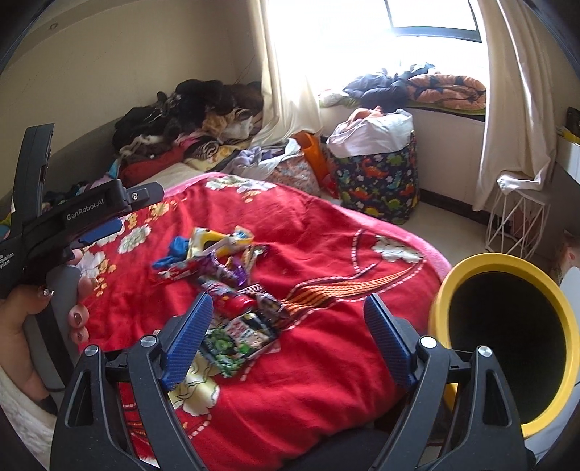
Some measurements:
camera depth of point (251,387) = 0.170 metres
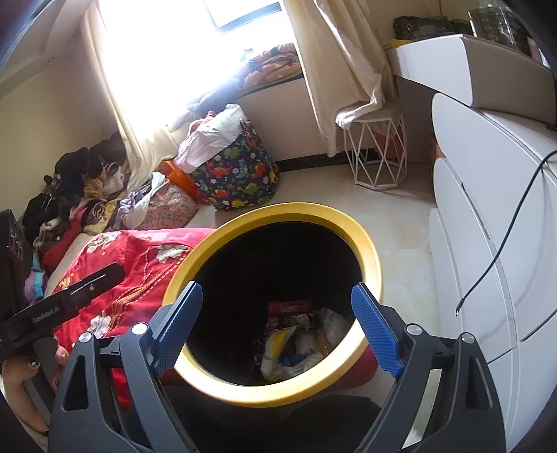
camera depth of point (181,110) = 1.498 metres
